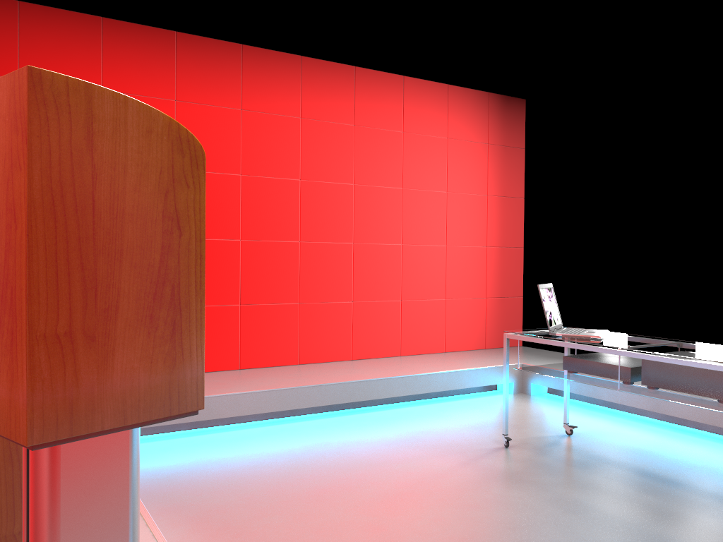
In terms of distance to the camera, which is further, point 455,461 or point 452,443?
point 452,443

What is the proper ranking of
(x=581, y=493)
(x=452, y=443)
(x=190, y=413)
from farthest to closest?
(x=452, y=443) → (x=581, y=493) → (x=190, y=413)

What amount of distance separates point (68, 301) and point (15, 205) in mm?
117

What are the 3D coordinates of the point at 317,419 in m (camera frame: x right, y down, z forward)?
(-0.30, 1.03, 4.32)

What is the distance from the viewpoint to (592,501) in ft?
9.46

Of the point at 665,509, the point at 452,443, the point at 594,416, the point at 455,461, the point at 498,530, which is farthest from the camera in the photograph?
the point at 594,416

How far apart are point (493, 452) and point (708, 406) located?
1.25m

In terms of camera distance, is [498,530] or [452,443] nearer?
[498,530]

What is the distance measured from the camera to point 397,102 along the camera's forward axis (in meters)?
5.53

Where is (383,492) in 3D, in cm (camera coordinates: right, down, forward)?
(11, 105, 296)

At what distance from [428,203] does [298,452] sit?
287 centimetres

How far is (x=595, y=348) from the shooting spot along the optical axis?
3.16 metres

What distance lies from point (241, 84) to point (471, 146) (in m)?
2.31

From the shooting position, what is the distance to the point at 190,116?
181 inches

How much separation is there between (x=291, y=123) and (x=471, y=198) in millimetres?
1943

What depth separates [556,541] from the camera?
2.46 metres

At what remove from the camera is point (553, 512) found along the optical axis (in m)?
2.76

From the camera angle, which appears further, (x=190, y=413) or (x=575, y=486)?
(x=575, y=486)

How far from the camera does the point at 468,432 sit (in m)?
4.02

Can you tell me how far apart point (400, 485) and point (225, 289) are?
228 cm

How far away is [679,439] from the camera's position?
12.9 feet

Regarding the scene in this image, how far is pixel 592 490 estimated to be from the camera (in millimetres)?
3019

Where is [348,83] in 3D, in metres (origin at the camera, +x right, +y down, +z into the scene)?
(-0.11, -1.58, 5.27)
